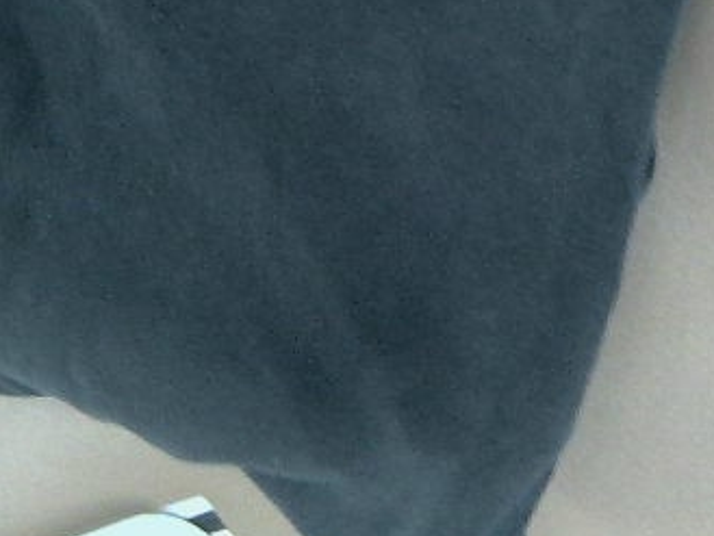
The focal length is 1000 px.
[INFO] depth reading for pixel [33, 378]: 234 mm
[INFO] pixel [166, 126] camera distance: 214 mm
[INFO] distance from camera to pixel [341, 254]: 215 mm
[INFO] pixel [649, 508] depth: 246 mm
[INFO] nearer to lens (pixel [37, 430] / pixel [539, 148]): pixel [539, 148]
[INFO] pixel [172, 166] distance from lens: 217 mm
